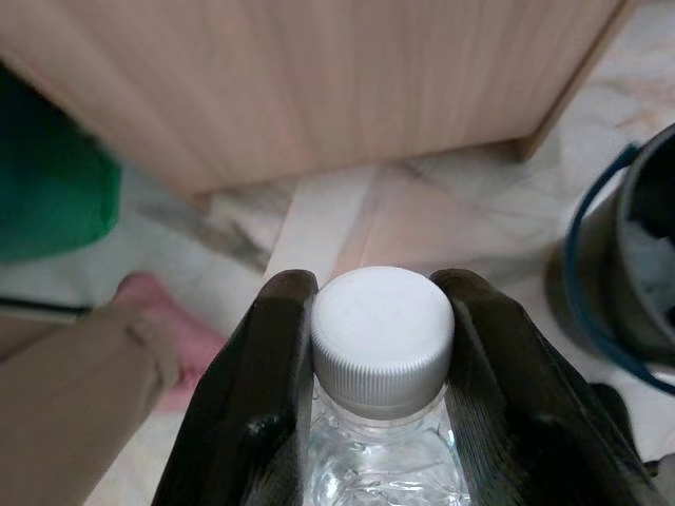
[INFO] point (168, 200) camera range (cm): 82
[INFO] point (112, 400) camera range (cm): 40
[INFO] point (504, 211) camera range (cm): 71
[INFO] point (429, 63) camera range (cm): 47
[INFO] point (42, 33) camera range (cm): 35
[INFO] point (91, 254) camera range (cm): 85
